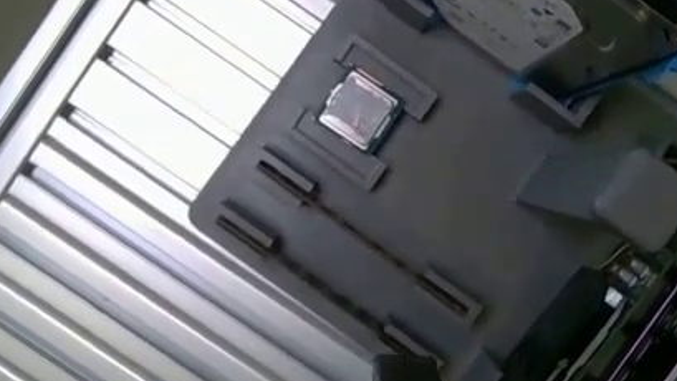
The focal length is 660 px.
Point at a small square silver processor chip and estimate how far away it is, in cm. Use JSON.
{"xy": [360, 110], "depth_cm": 34.9}
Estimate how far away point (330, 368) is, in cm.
36.9
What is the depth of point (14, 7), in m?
1.141
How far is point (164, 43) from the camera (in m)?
0.364
